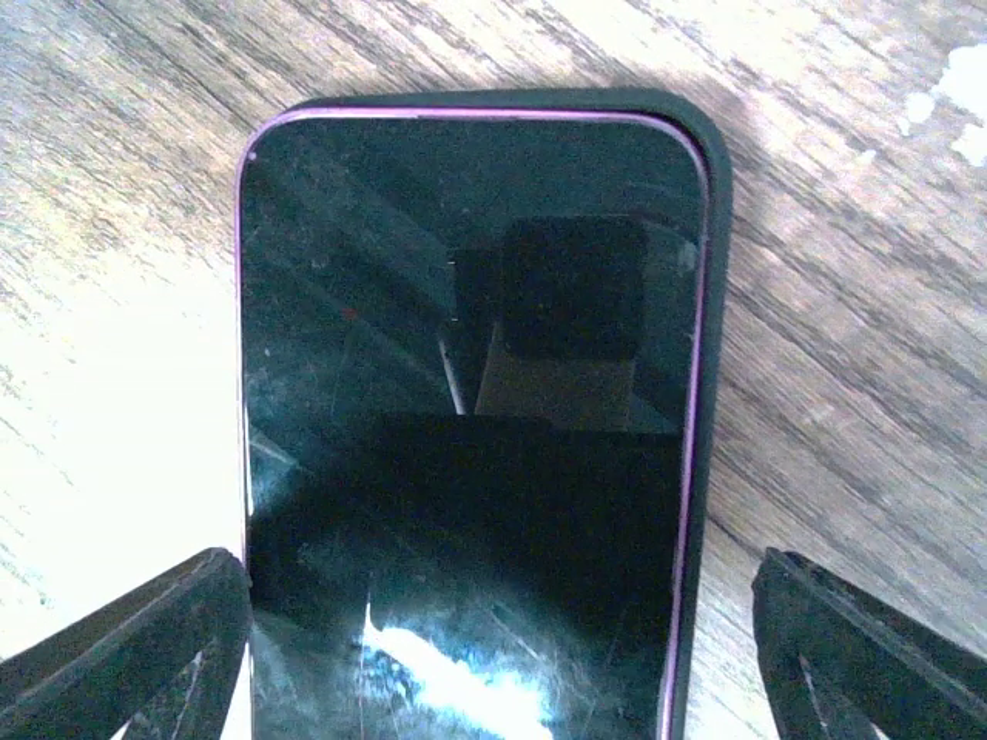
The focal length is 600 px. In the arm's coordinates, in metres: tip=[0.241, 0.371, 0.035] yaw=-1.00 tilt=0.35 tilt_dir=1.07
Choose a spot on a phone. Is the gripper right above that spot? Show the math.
Phone: pixel (481, 284)
Where the gripper would land: (500, 587)
Offset right in the image ≈ -0.003 m
Offset up in the image ≈ 0.047 m
Image right, in the arm's axes = (cos(yaw), sin(yaw)) = (cos(-1.00), sin(-1.00)) = (0.540, -0.841)
Image up, in the arm's axes = (-sin(yaw), cos(yaw)) = (0.841, 0.540)
Move = offset right * image right + offset up * image up = -0.003 * (0.540, -0.841) + 0.047 * (0.841, 0.540) = (0.038, 0.028) m
New position = tip + move = (0.241, 0.371) + (0.038, 0.028) = (0.279, 0.399) m
Length of the move = sqrt(0.038^2 + 0.028^2) = 0.047 m
Lined up (within 0.02 m)? 0.047 >= 0.02, so no
